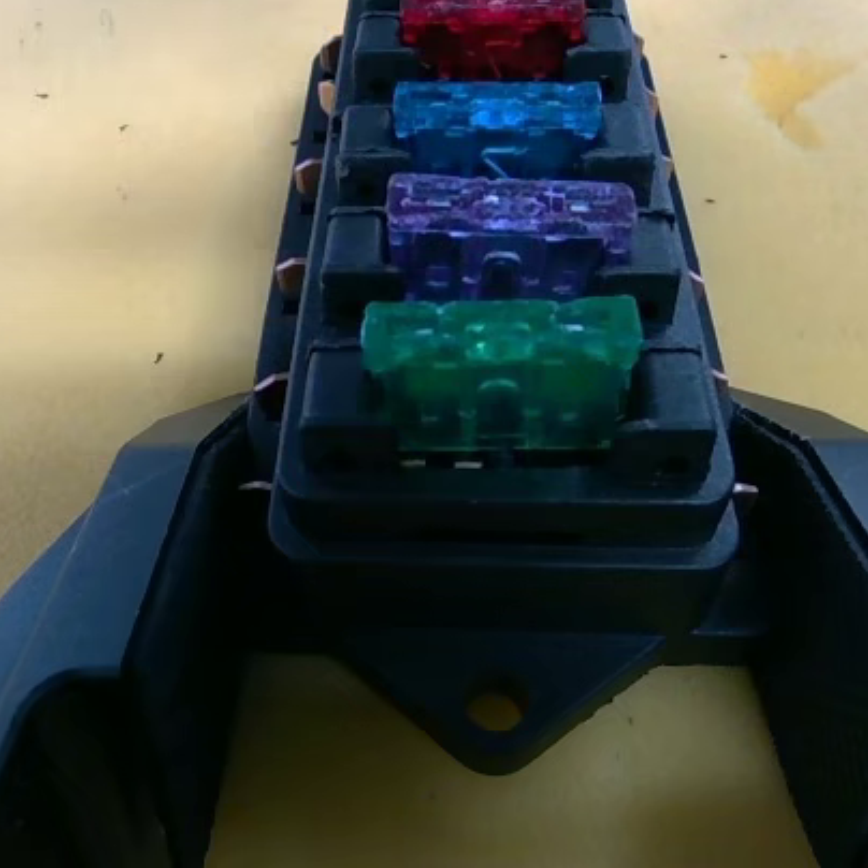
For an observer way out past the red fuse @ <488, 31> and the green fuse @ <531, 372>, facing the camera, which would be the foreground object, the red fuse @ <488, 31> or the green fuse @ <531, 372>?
the red fuse
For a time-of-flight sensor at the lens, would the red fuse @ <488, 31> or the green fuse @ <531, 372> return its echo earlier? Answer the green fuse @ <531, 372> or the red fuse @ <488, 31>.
the green fuse
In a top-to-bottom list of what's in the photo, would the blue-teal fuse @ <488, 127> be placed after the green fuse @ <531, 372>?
no
